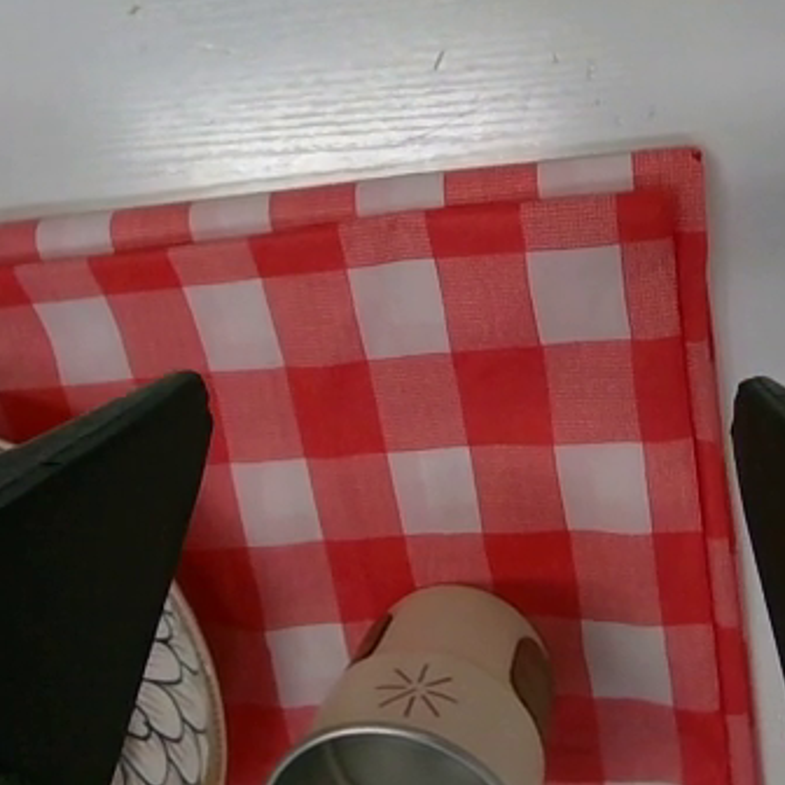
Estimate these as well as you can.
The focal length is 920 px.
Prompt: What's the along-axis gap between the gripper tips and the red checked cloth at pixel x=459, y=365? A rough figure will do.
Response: 85 mm

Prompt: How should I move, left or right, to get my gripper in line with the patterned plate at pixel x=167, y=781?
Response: left

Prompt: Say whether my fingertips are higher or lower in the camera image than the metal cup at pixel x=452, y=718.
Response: higher

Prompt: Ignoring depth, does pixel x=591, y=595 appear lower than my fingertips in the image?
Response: yes

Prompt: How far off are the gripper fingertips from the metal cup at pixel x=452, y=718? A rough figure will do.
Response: 140 mm

